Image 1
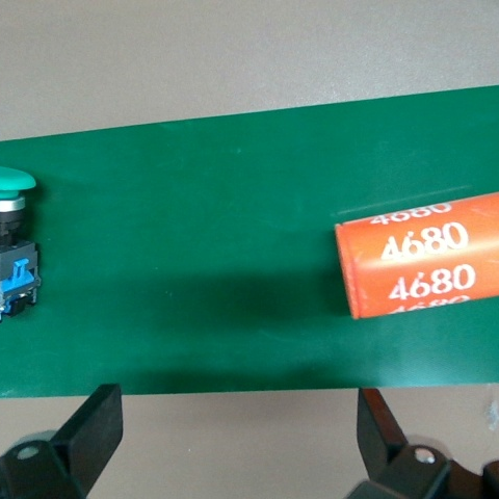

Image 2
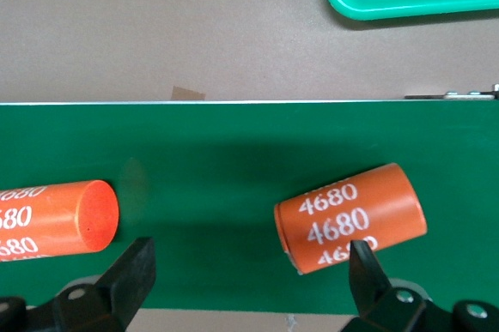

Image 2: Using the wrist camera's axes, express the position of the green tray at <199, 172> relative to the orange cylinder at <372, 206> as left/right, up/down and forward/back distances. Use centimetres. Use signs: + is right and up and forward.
[-10.8, 1.5, 3.3]
